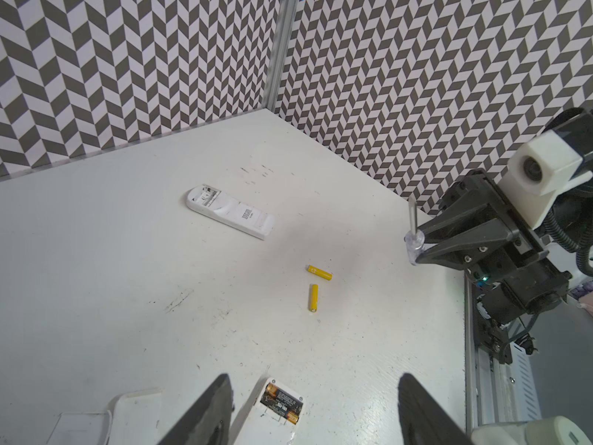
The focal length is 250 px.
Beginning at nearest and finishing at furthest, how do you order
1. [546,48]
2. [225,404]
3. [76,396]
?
[225,404], [76,396], [546,48]

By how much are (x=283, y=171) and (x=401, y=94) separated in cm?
38.2

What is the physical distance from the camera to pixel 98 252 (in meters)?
0.335

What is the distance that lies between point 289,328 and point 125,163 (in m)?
0.389

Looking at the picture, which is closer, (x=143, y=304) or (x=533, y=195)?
(x=533, y=195)

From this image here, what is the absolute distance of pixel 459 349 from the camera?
0.407m

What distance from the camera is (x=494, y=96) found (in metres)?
0.595

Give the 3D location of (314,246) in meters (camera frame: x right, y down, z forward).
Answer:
(0.037, 0.044, 0.468)

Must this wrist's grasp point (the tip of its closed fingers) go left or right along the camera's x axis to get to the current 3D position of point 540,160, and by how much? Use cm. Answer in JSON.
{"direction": "right", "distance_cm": 16.8}

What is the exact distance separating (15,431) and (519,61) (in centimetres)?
94.1

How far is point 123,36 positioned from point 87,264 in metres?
0.337

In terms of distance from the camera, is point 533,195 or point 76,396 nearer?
point 533,195

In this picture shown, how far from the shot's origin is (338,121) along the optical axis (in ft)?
2.586

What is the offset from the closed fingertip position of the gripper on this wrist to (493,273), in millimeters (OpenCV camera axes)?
(183, -13, 135)

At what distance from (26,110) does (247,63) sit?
475mm

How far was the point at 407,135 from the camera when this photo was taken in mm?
717

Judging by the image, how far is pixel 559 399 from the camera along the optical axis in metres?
0.391

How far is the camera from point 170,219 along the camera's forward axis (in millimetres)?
408

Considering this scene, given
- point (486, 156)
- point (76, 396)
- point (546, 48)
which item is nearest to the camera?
point (76, 396)

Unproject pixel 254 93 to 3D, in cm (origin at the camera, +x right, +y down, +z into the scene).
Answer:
(-12.0, -35.5, 78.2)

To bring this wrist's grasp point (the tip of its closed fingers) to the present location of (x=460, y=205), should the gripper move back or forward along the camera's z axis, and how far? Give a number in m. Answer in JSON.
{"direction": "forward", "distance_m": 0.147}

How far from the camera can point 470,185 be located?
0.797 ft

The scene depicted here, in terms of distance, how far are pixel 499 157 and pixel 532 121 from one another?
3.59 inches

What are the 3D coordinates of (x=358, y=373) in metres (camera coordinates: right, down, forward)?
(0.085, 0.193, 0.325)

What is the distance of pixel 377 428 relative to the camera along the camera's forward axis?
0.284 m

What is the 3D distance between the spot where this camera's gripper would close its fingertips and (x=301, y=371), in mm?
246

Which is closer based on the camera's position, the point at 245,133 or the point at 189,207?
the point at 189,207
